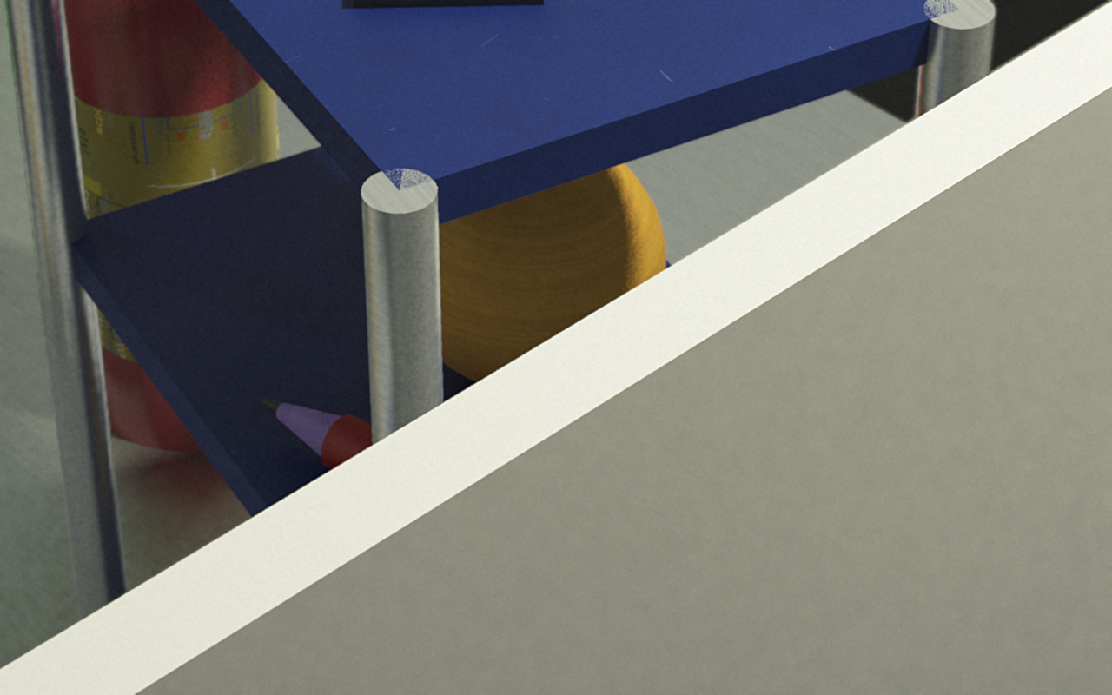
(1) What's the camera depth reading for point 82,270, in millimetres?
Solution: 1029 mm
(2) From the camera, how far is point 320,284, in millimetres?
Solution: 1015 mm
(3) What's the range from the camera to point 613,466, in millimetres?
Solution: 617 mm
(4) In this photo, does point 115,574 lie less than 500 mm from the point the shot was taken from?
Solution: no
